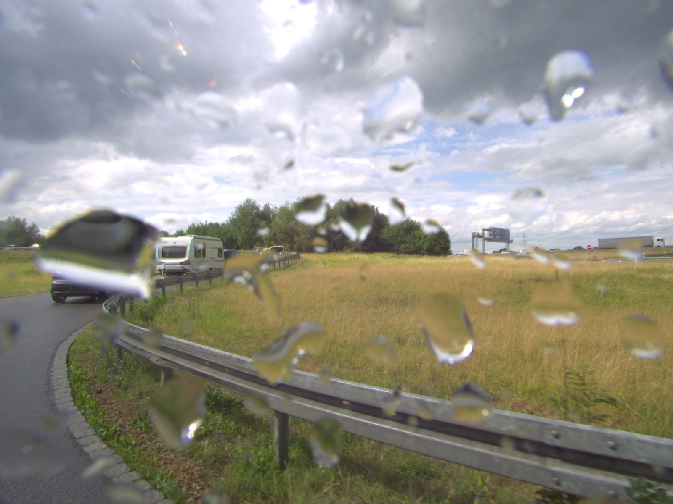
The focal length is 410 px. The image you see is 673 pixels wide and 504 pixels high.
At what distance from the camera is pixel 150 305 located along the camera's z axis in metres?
12.9

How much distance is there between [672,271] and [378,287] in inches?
835

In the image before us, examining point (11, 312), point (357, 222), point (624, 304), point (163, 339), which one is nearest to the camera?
point (163, 339)

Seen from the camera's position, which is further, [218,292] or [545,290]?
[545,290]

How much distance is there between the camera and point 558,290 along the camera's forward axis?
68.6 feet

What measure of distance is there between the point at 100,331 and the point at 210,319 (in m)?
3.05

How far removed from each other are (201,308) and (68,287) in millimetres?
5325

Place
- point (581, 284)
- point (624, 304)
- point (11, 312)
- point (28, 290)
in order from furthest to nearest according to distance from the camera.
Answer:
point (581, 284), point (28, 290), point (624, 304), point (11, 312)

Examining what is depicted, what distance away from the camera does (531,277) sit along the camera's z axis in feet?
82.1

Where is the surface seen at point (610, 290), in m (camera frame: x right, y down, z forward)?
(12.36, 1.65, 17.89)

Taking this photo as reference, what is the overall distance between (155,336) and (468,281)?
19116 millimetres

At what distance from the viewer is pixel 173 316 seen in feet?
36.4

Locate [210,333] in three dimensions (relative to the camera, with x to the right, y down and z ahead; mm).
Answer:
(-2624, 1648, 8817)

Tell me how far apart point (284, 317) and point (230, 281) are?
11150 mm

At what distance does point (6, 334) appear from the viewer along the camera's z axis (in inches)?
345

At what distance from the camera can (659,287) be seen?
2031 cm

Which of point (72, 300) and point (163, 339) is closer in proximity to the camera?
point (163, 339)

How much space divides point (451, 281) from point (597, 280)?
28.7 feet

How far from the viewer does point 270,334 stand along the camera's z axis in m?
8.45

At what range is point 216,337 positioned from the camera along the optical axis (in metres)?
8.54

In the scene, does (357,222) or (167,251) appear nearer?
(167,251)

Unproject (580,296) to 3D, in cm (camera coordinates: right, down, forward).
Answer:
(1147, 202, 1873)

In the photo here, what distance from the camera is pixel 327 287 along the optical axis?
1983cm
